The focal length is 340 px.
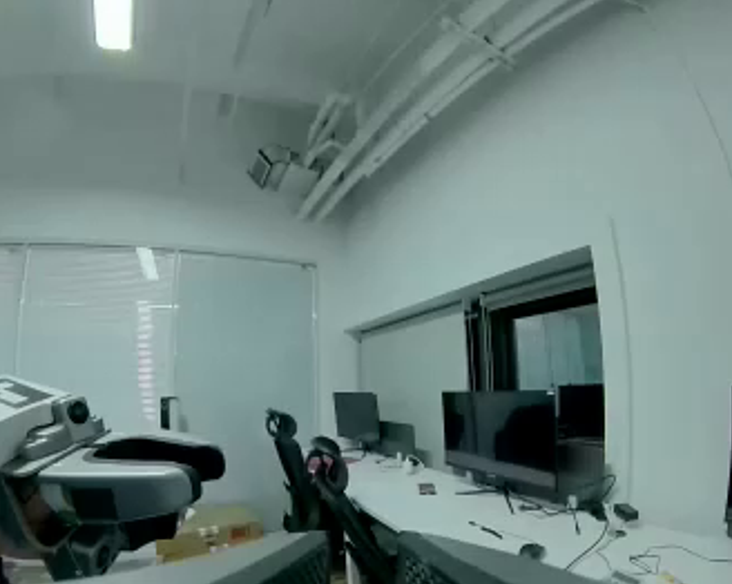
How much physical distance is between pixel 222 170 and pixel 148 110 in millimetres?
890

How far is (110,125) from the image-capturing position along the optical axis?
2.455 meters

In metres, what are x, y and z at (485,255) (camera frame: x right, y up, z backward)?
(0.603, 0.201, -1.704)

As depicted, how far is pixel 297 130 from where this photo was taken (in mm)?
3207

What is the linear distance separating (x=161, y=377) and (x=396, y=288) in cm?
182.9

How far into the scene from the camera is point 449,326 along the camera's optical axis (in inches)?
81.52

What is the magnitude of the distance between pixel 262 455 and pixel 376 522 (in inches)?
62.52

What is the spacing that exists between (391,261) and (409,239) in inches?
9.10

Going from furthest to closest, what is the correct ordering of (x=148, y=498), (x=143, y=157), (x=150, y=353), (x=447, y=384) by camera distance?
(x=143, y=157)
(x=150, y=353)
(x=447, y=384)
(x=148, y=498)

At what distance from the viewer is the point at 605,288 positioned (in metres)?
1.133

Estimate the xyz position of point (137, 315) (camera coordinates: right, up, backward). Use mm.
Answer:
(-1690, -101, -2249)

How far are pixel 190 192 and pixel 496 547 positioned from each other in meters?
3.076

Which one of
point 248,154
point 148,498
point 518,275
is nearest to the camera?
point 148,498

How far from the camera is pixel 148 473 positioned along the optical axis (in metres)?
0.145

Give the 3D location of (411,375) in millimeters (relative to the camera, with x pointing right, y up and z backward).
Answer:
(325, -581, -2310)

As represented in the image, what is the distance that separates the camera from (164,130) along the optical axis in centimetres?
265.7

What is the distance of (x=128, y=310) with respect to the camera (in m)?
2.227

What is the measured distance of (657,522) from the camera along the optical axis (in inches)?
29.54

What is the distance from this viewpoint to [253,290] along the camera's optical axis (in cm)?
273.1

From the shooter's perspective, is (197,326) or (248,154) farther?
(248,154)

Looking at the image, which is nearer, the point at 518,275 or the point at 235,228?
the point at 518,275

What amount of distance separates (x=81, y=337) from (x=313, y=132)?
226.0 cm

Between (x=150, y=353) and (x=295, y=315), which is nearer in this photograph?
(x=150, y=353)
